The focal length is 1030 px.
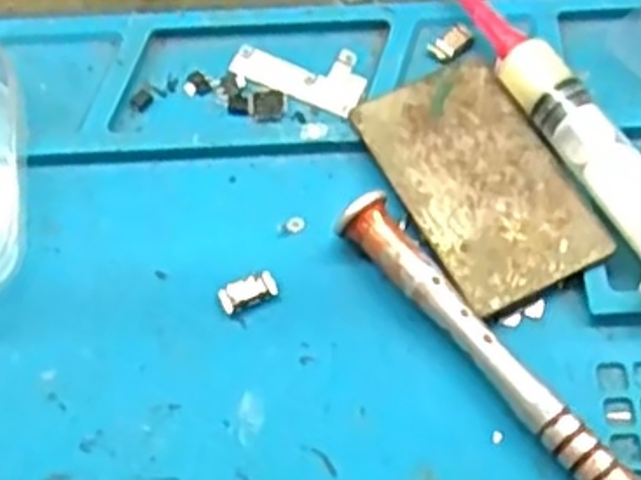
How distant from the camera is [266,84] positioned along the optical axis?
0.256 m

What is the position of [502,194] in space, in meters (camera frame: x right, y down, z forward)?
(0.041, -0.010, 0.234)

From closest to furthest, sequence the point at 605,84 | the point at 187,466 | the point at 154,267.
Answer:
the point at 187,466
the point at 154,267
the point at 605,84

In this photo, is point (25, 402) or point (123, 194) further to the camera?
point (123, 194)

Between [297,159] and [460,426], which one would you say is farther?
[297,159]

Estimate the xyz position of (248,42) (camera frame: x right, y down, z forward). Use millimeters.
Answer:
(-18, -49, 260)

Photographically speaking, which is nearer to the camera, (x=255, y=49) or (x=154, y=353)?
(x=154, y=353)

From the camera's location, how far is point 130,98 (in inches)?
9.90

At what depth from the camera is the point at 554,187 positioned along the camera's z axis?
9.24 inches

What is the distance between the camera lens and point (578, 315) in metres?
0.227

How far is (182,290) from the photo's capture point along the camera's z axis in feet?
0.756

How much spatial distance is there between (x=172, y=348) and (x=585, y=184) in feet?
0.329

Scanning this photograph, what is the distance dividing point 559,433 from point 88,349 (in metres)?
0.102

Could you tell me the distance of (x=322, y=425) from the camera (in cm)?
21.5

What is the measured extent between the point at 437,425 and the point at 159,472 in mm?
59

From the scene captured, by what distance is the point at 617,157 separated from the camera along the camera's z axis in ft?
0.762

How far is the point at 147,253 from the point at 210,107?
4.2 cm

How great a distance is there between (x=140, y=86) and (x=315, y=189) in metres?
0.051

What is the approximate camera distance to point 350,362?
0.222 meters

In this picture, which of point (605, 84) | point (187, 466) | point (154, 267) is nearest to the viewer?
point (187, 466)

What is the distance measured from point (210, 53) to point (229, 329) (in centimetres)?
7.4

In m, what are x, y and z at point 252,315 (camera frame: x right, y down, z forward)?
(-0.015, 0.017, 0.226)

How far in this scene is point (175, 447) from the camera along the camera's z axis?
21.3cm
